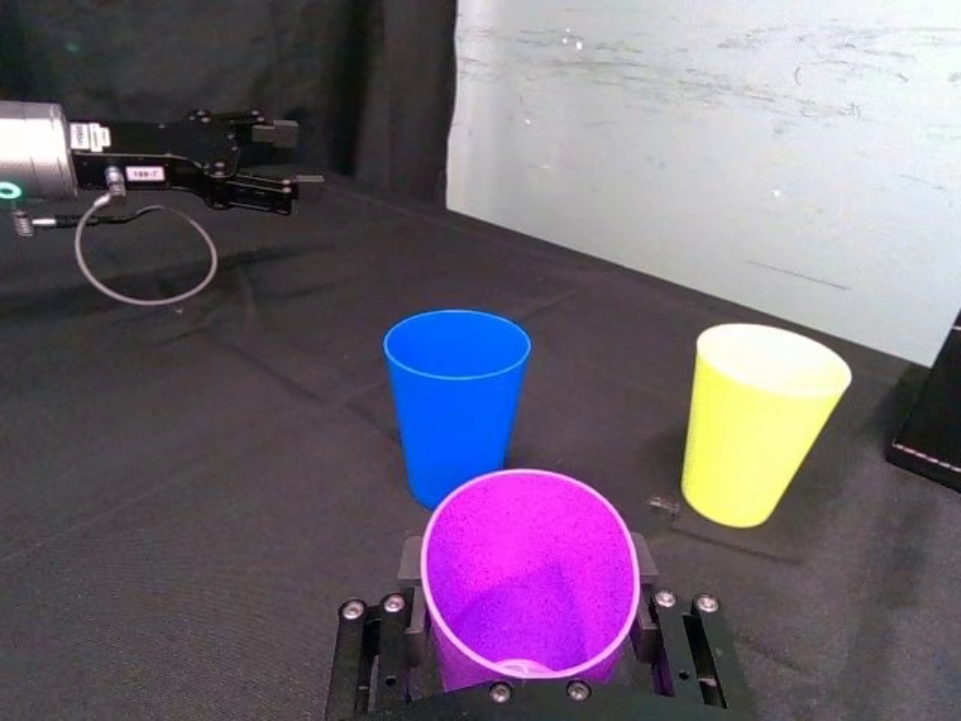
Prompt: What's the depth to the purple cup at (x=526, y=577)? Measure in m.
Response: 0.185

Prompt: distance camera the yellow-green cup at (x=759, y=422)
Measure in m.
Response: 0.243

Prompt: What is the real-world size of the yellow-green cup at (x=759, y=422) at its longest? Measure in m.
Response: 0.095

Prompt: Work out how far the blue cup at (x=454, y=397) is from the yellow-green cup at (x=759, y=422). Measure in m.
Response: 0.126

